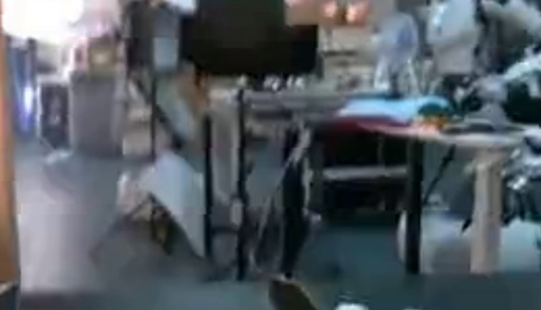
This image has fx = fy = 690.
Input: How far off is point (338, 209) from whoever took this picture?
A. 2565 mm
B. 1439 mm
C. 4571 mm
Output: C
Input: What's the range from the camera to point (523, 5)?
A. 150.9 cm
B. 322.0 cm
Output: B
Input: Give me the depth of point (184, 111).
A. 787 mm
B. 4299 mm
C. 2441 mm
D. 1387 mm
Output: B
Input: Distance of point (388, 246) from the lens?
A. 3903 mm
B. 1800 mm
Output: A
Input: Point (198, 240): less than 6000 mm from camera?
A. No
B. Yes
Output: B
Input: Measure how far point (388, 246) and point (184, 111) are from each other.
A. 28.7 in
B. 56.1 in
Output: B
